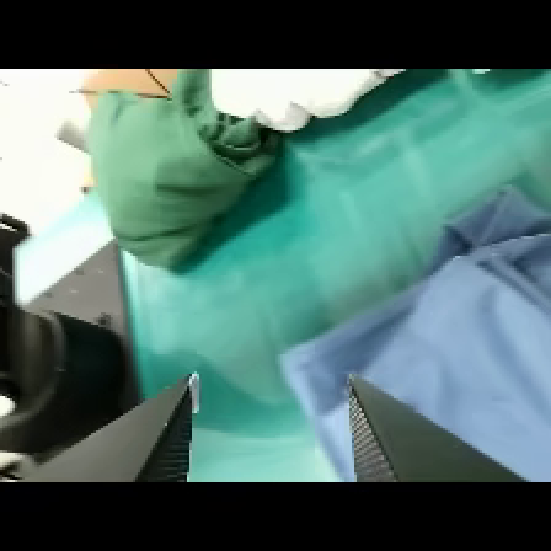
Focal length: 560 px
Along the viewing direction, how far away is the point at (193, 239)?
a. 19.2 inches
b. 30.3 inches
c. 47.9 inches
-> a.
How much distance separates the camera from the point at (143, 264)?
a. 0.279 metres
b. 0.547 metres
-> b.
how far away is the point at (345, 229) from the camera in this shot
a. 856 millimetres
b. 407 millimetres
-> b.
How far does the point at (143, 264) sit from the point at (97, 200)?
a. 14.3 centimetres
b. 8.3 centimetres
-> a.
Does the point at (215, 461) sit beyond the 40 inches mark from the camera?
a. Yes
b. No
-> b.
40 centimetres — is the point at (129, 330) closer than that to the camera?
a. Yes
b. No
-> b.
